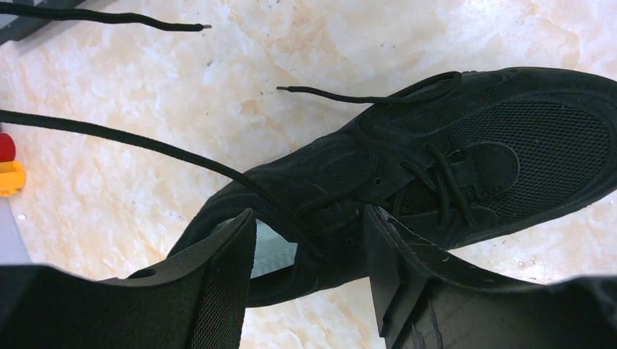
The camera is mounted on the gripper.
- How far is the point at (319, 234) from me, looking through this camera, in millimetres?
- I'd say 157 mm.
- What's the distance from my viewpoint to the point at (567, 44), in millimetres?
- I'd estimate 187 mm.
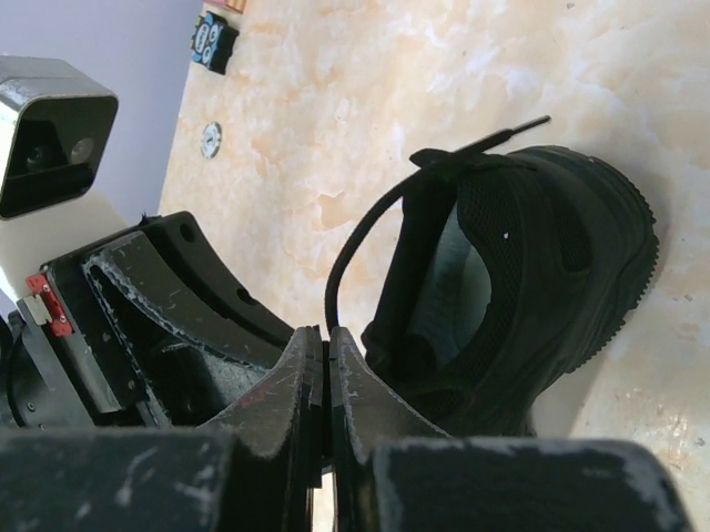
- How far is the point at (428, 494) from me, looking through this camera, in millimetres?
- I'd say 31 mm.
- What's the distance from my viewpoint to the point at (163, 331), in millimetres?
- I'd estimate 160 mm.
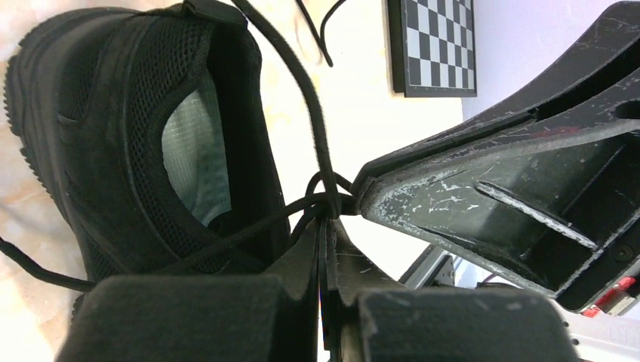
- How far is the point at (484, 128) from me, looking through this camera, in millimetres?
- I'd say 107 mm.
- What's the distance from my viewpoint to the point at (45, 332), in millimetres?
- I'd estimate 163 mm.
